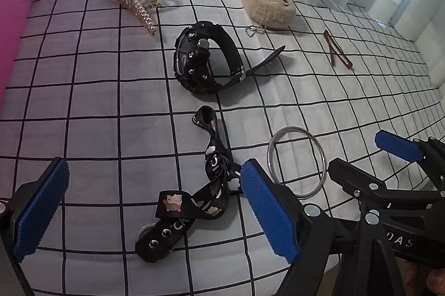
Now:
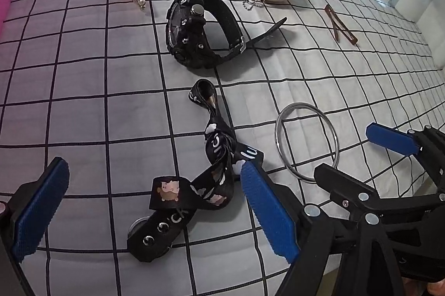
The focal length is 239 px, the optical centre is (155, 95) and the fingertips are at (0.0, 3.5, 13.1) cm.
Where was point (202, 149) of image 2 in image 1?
[202, 167]
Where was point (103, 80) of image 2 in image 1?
[115, 102]
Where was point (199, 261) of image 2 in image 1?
[196, 263]
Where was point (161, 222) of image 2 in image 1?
[165, 228]
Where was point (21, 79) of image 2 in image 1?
[39, 96]
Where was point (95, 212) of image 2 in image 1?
[107, 219]
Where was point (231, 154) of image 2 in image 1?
[226, 173]
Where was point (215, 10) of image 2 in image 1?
[219, 41]
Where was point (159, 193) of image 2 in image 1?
[164, 204]
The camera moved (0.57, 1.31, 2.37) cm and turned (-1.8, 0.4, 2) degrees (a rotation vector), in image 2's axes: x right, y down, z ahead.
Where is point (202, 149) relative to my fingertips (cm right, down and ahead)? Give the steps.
Match in image 1: (202, 167)
Lens distortion: small
Without the rotation = (202, 167) rotated by (1.8, -0.4, -2) degrees = (202, 157)
Shift in y = 157 - 149 = 8 px, too small to triangulate
Depth by eye ~ 16.5 cm
Right of the camera ~ 3.4 cm
Down from the camera ~ 3.9 cm
Offset = (right, down, depth) - fingertips = (3.4, 3.9, 16.5) - (0.0, 3.5, 13.1) = (3.4, 0.4, 3.4) cm
Is that point where the fingertips would close? no
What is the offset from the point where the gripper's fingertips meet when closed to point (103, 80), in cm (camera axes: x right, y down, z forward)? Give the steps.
Match in image 1: (115, 102)
Lens distortion: small
Without the rotation = (115, 102) rotated by (1.8, -0.4, -2) degrees = (113, 96)
Shift in y = 96 - 80 = 16 px
Pixels from centre = 96 - 95 = 1 px
Depth = (focal length * move down - pixels from centre * move ahead) / shift = (239 * 1.31 - 1 * 2.37) / 16 = (313.09 - 2.37) / 16 = 310.72 / 16 = 19.4 cm
Right of the camera = (x - centre x) * depth / focal length = (103 - 155) * 19.4 / 239 = -4.2 cm
Down from the camera = (y - centre y) * depth / focal length = (80 - 95) * 19.4 / 239 = -1.2 cm
Offset = (right, down, depth) - fingertips = (-4.2, -1.2, 19.4) - (0.0, 3.5, 13.1) = (-4.2, -4.7, 6.3) cm
Is that point where the fingertips would close? no
